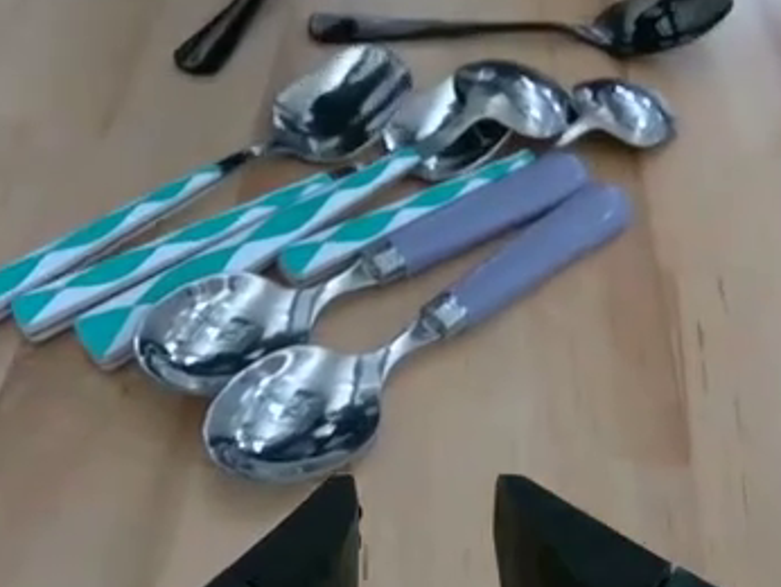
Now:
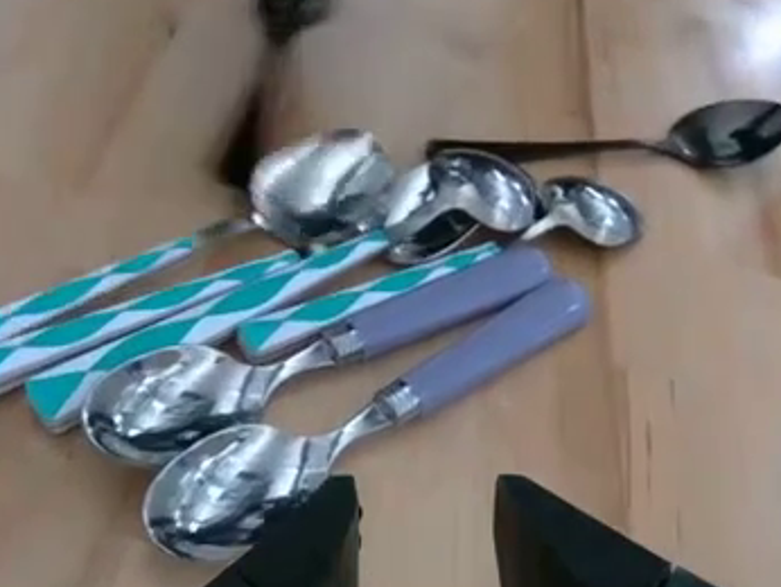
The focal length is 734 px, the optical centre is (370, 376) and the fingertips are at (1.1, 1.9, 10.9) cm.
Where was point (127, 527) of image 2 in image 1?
[190, 455]
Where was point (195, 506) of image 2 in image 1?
[258, 424]
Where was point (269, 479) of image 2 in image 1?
[326, 396]
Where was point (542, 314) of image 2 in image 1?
[582, 220]
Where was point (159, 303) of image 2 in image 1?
[197, 235]
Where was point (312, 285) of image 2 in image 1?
[348, 205]
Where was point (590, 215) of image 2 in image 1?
[623, 117]
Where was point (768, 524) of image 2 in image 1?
out of view
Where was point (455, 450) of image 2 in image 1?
[507, 359]
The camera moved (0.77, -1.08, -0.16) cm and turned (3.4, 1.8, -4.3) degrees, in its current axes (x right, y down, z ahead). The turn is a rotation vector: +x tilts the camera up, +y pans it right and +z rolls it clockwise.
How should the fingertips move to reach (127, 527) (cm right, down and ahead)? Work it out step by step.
Match in image 1: (190, 455)
Lens distortion: small
With the camera's turn undone = (190, 455) rotated by (-3.4, -1.8, 4.3) degrees = (157, 485)
Parallax in y = 485 − 527 = -42 px
Pixels from centre = 485 − 376 = 109 px
Depth = (focal length × move down − pixels from centre × move ahead) / parallax = (734 × (-1.08) − 109 × (-0.16)) / (-42) = (-792.72 − (-17.44)) / (-42) = -775.28 / (-42) = 18.5 cm
Right of the camera = (x − centre x) × depth / focal length = (127 − 370) × 18.5 / 734 = -6.1 cm
Down from the camera = (y − centre y) × depth / focal length = (527 − 376) × 18.5 / 734 = 3.8 cm
Offset = (right, down, depth) − fingertips = (-6.1, 3.8, 18.5) − (1.1, 1.9, 10.9) = (-7.2, 1.9, 7.6) cm
Is that point where the fingertips would close? no
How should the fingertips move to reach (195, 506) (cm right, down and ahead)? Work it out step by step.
Match in image 1: (258, 424)
Lens distortion: small
With the camera's turn undone = (258, 424) rotated by (-3.4, -1.8, 4.3) degrees = (229, 459)
Parallax in y = 459 − 506 = -47 px
Pixels from centre = 459 − 376 = 83 px
Depth = (focal length × move down − pixels from centre × move ahead) / parallax = (734 × (-1.08) − 83 × (-0.16)) / (-47) = (-792.72 − (-13.28)) / (-47) = -779.44 / (-47) = 16.6 cm
Right of the camera = (x − centre x) × depth / focal length = (195 − 370) × 16.6 / 734 = -4.0 cm
Down from the camera = (y − centre y) × depth / focal length = (506 − 376) × 16.6 / 734 = 2.9 cm
Offset = (right, down, depth) − fingertips = (-4.0, 2.9, 16.6) − (1.1, 1.9, 10.9) = (-5.1, 1.0, 5.7) cm
Is that point where the fingertips would close? no
